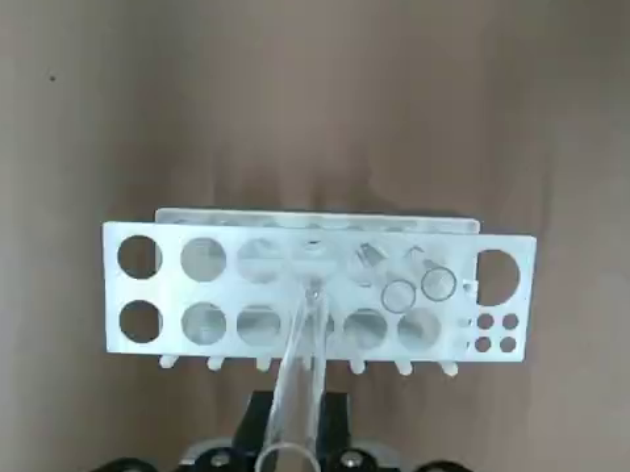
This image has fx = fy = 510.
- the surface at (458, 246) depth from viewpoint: 26.0 cm
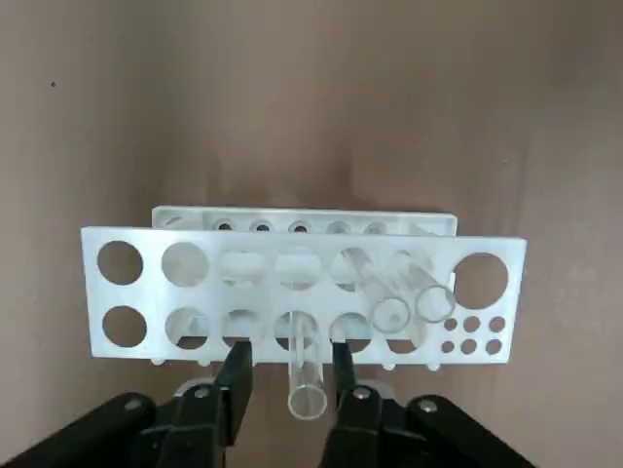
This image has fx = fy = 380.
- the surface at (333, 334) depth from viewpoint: 19.8 cm
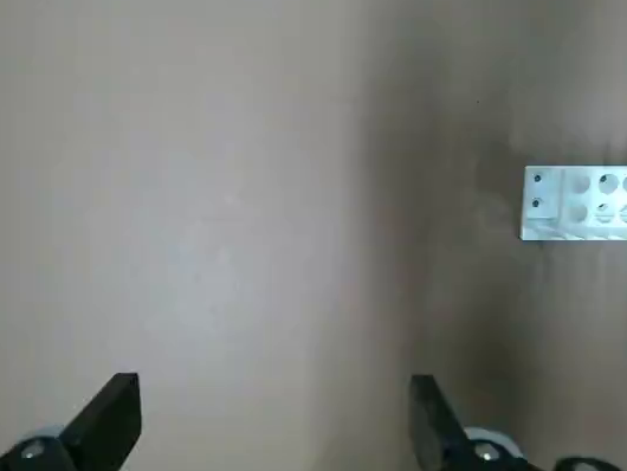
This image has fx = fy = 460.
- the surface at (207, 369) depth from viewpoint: 65.8 cm
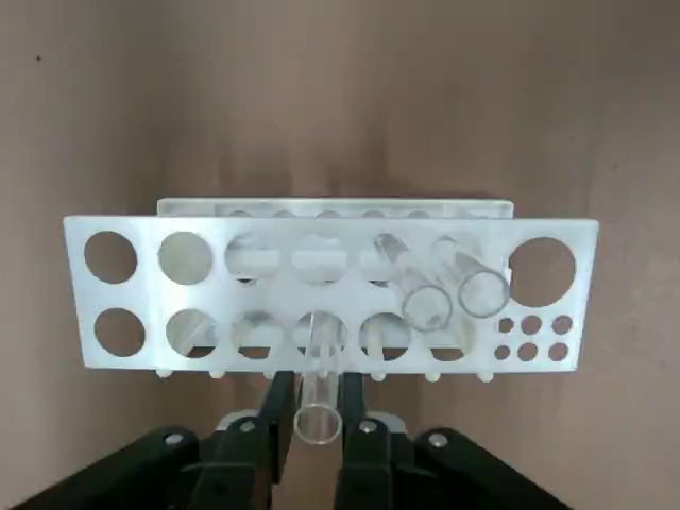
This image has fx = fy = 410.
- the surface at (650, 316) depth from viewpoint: 27.8 cm
